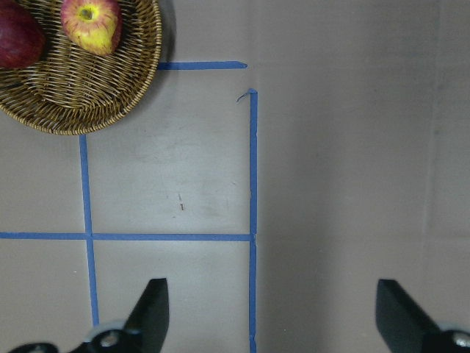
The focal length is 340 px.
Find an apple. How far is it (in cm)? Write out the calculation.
Location: (91, 22)
Edges: (62, 27), (120, 27)
Size in the image = 120 - 62 = 58 px
Real size ≈ 6.4 cm
Depth = focal length × real size / size in the image = 340 × 6.4 / 58 = 37.5 cm
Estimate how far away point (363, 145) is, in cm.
45.8
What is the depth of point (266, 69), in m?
0.448
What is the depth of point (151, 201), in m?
0.477
